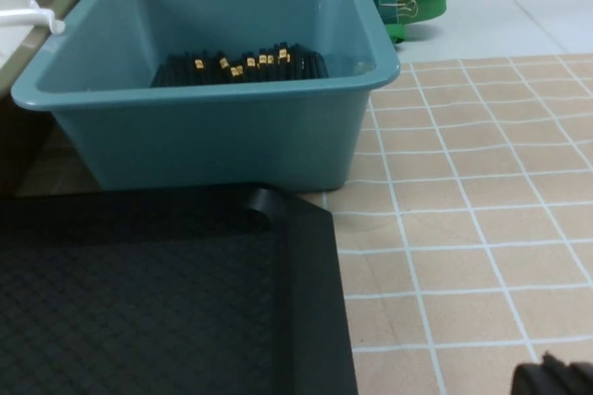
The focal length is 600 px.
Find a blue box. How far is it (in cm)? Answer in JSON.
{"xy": [203, 139], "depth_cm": 37.2}
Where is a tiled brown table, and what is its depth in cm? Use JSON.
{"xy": [528, 233], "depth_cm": 38.0}
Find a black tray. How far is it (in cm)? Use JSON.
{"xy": [95, 332], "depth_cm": 31.1}
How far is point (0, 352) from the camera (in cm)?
30.0
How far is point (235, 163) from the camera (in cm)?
39.3
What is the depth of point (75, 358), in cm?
29.6
